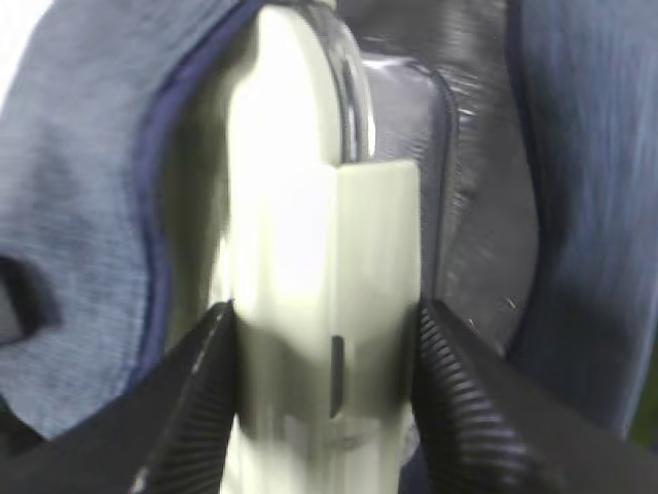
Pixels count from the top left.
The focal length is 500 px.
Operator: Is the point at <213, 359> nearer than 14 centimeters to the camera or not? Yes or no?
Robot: yes
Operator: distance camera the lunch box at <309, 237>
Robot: 9.4 centimeters
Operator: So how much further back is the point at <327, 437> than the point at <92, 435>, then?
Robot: 3.8 centimeters
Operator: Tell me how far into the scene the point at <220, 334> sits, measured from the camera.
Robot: 9.7 centimeters
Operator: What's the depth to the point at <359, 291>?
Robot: 9.7 centimeters
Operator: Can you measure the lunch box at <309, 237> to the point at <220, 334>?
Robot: 2.6 centimeters
